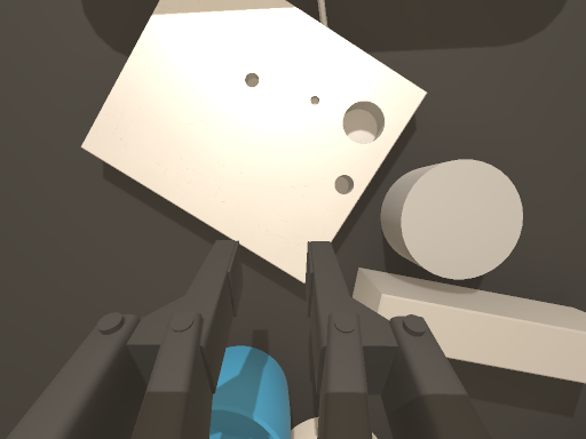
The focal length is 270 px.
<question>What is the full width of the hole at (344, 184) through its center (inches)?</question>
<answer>0.4</answer>
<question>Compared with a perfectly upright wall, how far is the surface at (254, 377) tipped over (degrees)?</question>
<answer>3</answer>
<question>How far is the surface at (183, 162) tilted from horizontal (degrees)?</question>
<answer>0</answer>
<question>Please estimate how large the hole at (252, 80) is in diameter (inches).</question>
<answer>0.3</answer>
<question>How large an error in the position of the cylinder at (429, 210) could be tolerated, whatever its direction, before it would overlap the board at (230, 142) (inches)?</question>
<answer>0.6</answer>
